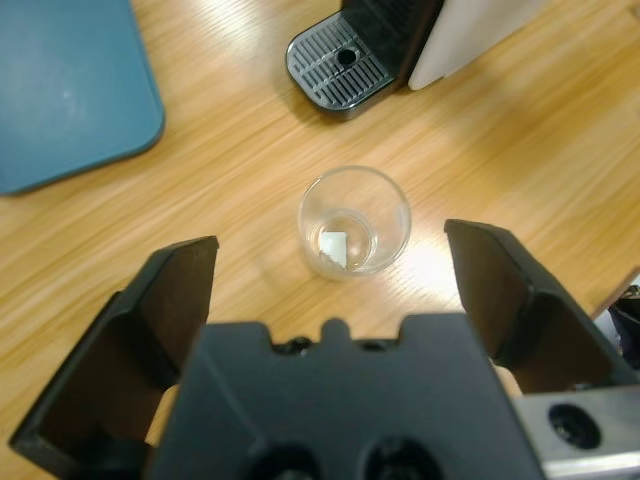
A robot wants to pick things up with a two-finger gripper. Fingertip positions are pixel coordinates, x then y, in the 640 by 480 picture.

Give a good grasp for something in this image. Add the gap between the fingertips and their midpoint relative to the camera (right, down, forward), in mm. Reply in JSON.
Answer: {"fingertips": [[385, 222], [420, 221]], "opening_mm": 32, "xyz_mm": [69, -34, 265]}

